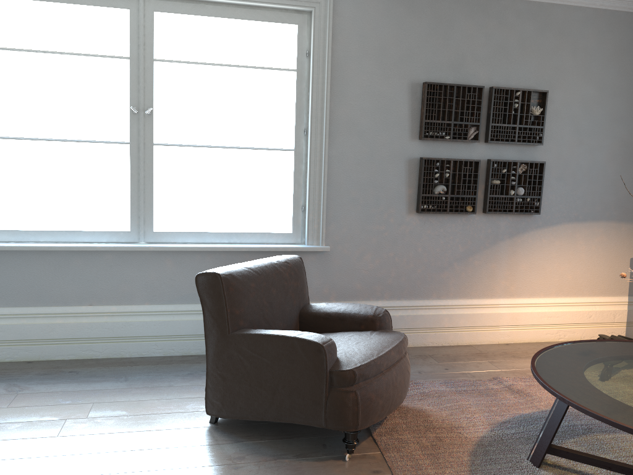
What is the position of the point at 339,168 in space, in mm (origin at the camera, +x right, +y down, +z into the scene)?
(164, -474, 3976)

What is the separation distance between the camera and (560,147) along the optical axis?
4338 mm

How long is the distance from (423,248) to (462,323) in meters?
0.68

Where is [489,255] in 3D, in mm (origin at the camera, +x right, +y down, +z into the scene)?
(1358, 166, 4308)

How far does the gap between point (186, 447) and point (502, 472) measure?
142cm

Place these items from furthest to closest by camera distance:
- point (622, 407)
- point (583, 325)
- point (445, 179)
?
point (583, 325), point (445, 179), point (622, 407)

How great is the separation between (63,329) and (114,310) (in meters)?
0.34

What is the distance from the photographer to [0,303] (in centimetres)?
359

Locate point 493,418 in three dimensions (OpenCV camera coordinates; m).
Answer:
(0.94, 0.98, 2.91)

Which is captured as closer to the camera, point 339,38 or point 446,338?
point 339,38

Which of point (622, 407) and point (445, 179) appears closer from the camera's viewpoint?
point (622, 407)

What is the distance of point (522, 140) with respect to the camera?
4.25 m

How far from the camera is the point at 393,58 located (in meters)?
3.98

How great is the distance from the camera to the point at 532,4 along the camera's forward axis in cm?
416

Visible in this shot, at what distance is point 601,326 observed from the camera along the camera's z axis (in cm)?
455

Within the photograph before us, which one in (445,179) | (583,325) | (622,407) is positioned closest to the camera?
(622,407)

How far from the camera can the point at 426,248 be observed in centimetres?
419

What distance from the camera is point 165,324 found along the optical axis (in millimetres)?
3790

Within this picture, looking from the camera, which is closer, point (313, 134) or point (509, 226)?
point (313, 134)

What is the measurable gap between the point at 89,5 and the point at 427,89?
7.76 ft

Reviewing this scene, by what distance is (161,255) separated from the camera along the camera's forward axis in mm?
3779

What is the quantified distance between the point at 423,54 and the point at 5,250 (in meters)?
3.15

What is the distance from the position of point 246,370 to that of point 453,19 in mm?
2970
